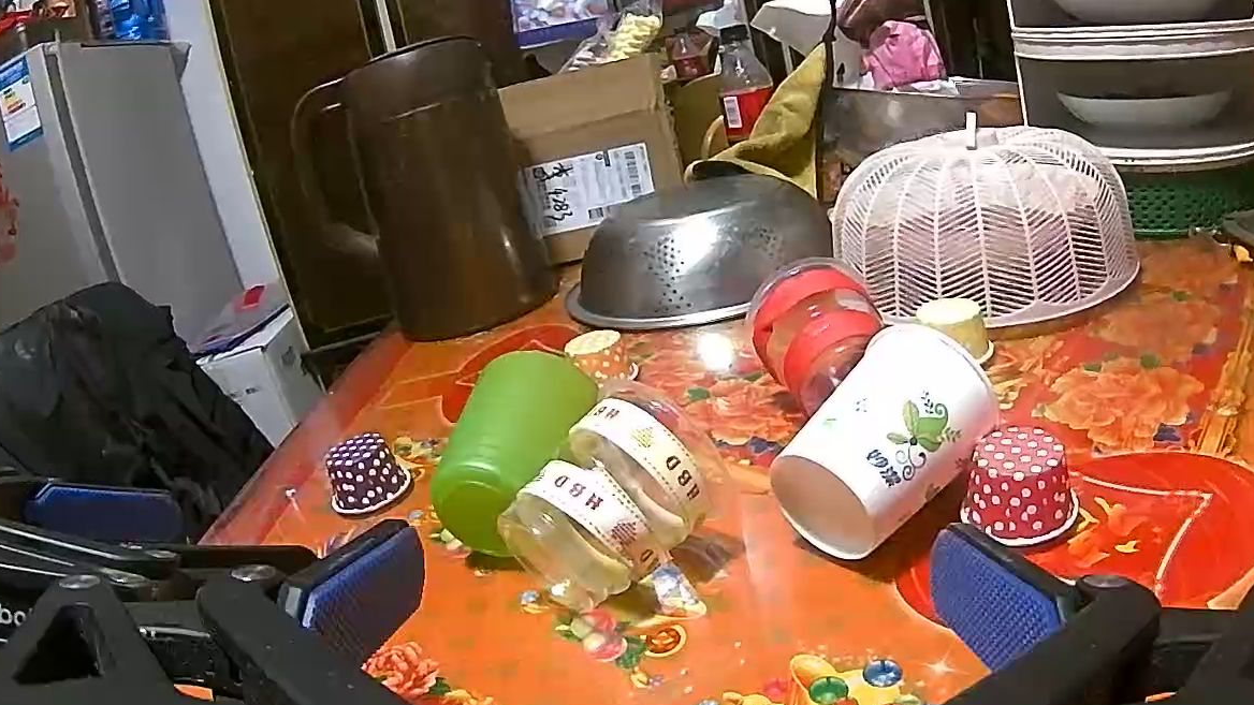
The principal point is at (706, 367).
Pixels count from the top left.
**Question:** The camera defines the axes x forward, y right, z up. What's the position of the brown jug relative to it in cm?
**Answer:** (69.4, -19.3, 7.2)

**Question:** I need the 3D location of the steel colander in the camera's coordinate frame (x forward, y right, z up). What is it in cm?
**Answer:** (62.3, 0.2, 6.3)

